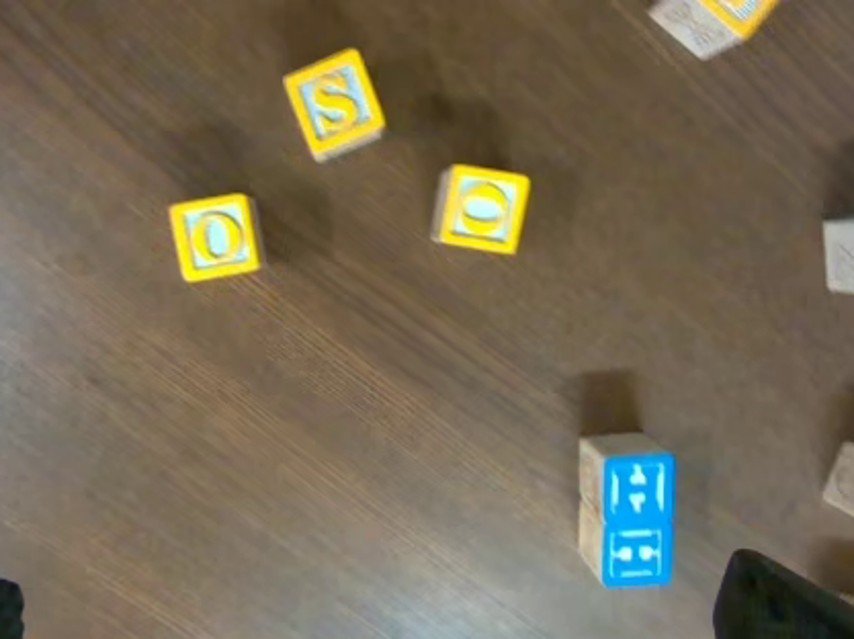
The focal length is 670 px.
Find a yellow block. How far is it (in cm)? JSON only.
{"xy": [214, 224], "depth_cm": 26.1}
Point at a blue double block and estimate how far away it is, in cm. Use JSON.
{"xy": [637, 498], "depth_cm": 28.4}
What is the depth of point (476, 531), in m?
0.320
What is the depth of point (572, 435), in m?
0.310
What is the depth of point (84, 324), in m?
0.300
